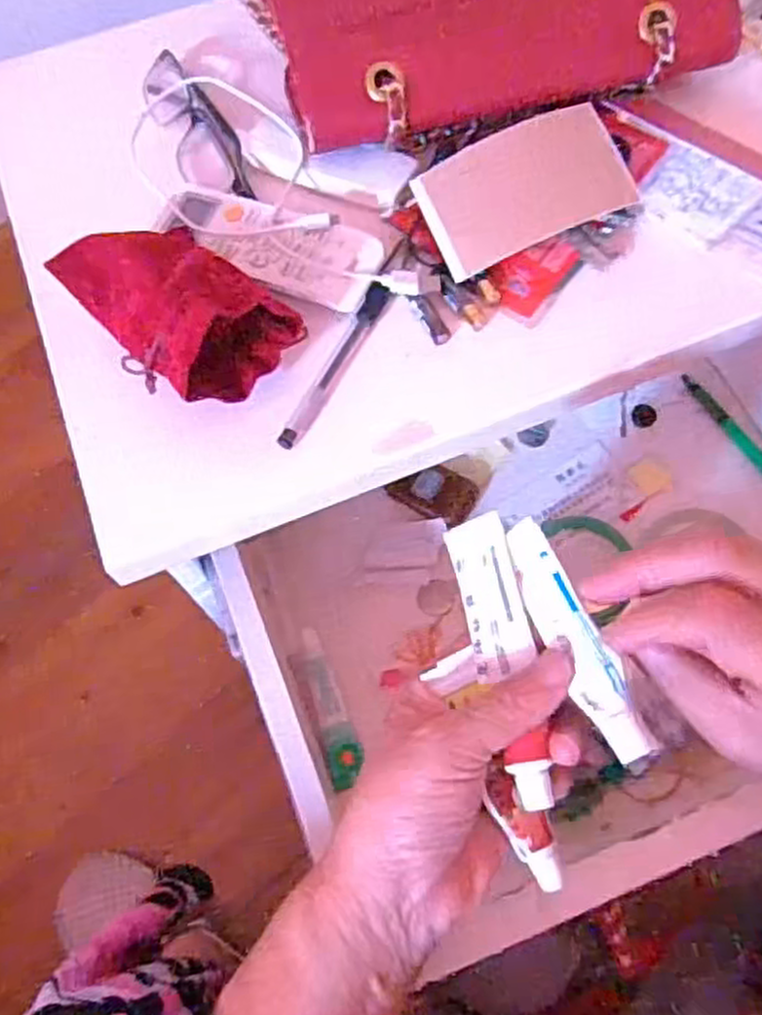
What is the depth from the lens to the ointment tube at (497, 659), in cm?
30.3
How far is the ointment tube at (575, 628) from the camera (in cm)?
29.4
